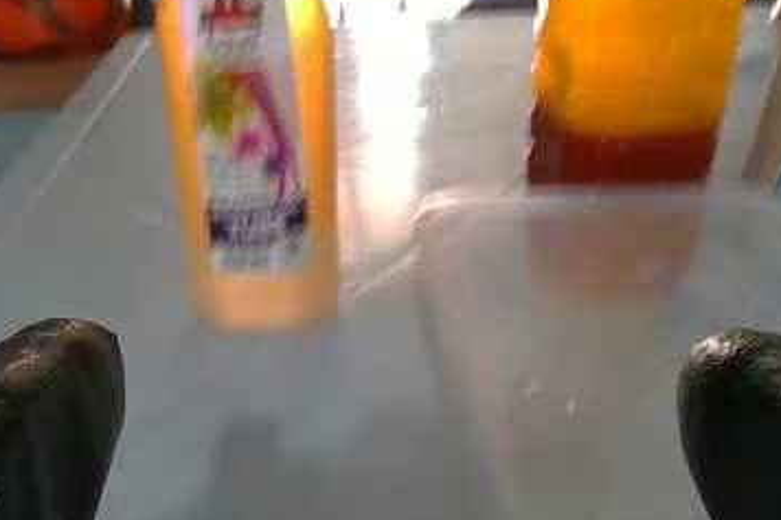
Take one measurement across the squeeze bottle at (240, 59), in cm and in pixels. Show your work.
Physical span ≈ 5.1 cm
Edges: (164, 64), (332, 55)
Span in pixels = sqrt((332 - 164)^2 + (64 - 55)^2) = 168 px
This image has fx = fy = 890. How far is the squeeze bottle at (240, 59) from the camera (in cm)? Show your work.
Depth = focal length * physical span / span in pixels = 890 * 5.1 / 168 = 27.0 cm
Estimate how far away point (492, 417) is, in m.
0.254
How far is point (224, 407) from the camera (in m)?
0.267
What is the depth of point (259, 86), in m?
0.262
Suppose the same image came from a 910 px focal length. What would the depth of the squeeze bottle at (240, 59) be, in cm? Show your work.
Depth = focal length * physical span / span in pixels = 910 * 5.1 / 168 = 27.6 cm
